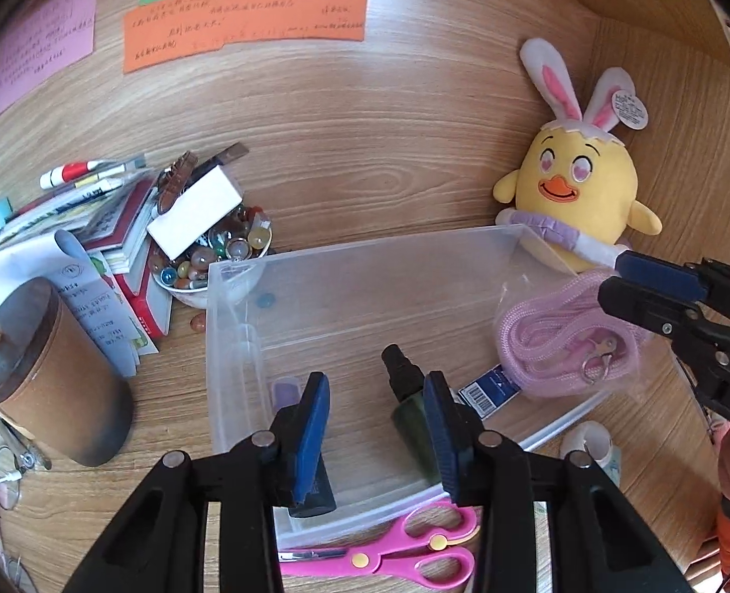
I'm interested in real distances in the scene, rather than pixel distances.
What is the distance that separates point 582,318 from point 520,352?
5.2 cm

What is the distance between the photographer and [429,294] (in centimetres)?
26.5

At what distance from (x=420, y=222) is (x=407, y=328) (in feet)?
0.553

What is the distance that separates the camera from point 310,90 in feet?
0.740

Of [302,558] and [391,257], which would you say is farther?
[391,257]

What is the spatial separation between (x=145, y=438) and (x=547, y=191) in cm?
42.7

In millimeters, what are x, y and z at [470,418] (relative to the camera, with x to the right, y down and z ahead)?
(32, 37, 86)

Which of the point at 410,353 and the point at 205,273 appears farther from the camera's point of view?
the point at 410,353

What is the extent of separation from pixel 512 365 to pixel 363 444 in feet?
0.385

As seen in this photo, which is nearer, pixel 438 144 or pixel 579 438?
pixel 579 438

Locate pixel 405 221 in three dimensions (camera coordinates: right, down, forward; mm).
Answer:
(48, -90, 359)

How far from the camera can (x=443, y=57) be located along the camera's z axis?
230mm

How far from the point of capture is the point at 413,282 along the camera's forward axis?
24.8cm

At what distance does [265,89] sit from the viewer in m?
0.211

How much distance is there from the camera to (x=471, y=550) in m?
0.128

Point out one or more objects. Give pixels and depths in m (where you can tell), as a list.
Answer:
- bagged pink rope (564, 350)
- clear plastic bin (368, 260)
- brown lidded jar (41, 371)
- dark blue packet (491, 393): 0.198 m
- dark green pump bottle (410, 406): 0.163 m
- purple-capped tube (287, 393): 0.184 m

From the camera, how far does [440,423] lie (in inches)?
3.49

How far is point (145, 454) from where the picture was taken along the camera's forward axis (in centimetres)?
15.6
